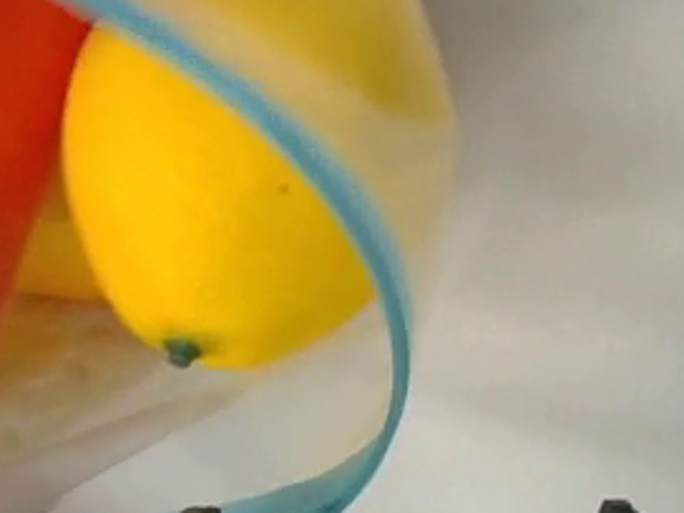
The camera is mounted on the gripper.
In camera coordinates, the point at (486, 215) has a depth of 29.2 cm.
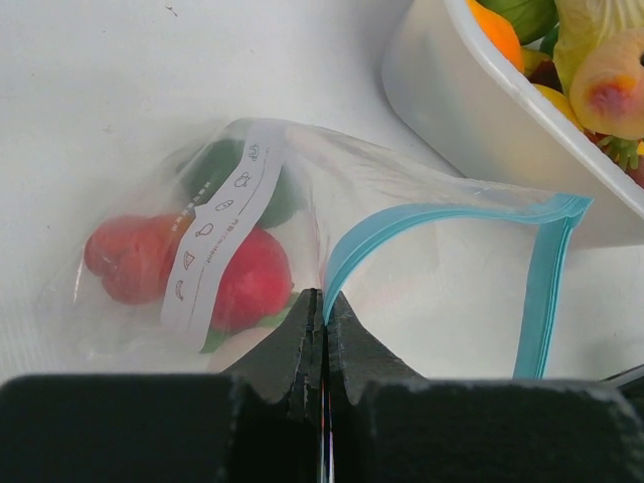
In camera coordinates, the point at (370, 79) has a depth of 42.2 cm.
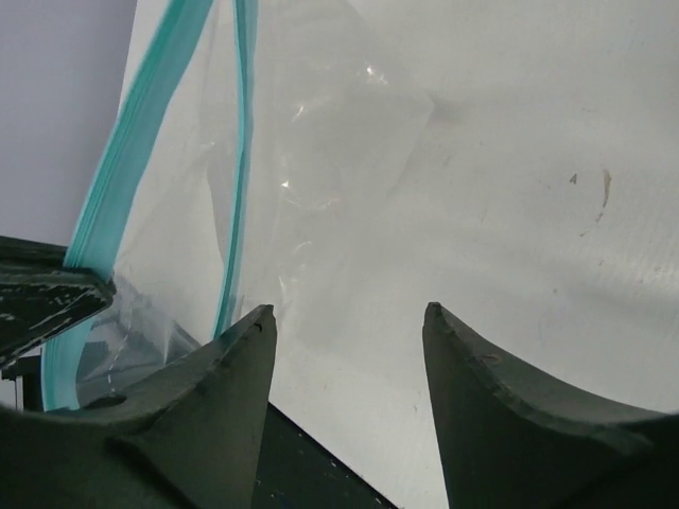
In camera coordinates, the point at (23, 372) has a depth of 39.9 cm.
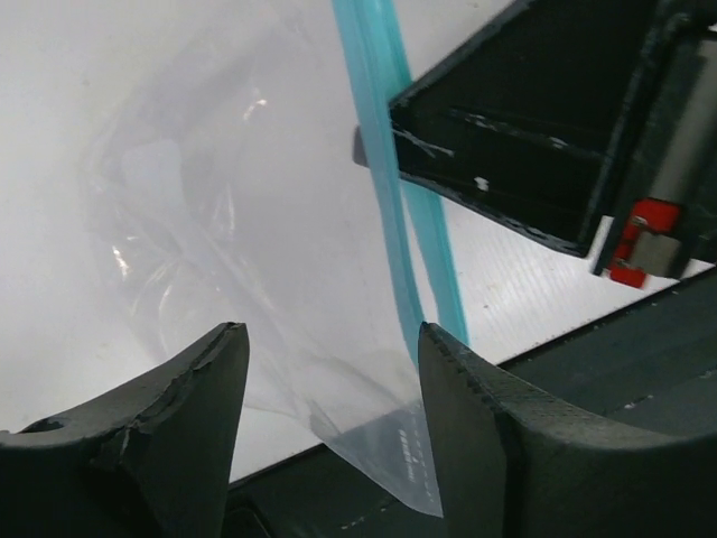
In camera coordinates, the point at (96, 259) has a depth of 34.5 cm.
